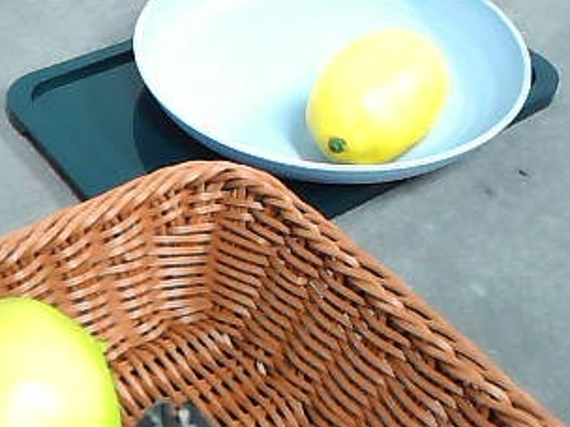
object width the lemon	74 mm.
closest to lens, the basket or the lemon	The basket.
